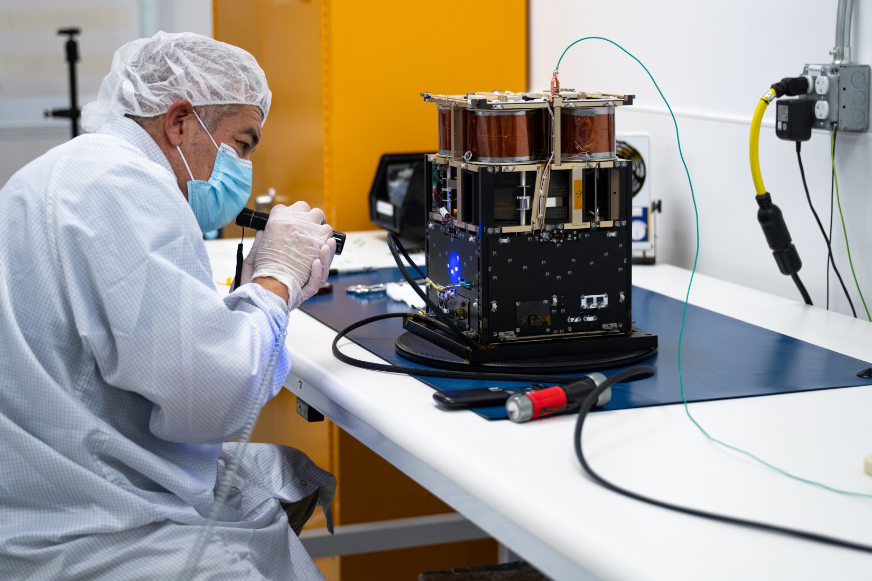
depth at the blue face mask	2.27 metres
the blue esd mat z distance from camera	2.27 metres
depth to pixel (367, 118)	3.34 metres
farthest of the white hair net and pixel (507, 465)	the white hair net
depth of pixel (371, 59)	3.35 metres
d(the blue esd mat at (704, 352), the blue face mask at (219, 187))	0.76 metres
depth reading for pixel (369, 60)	3.35 metres
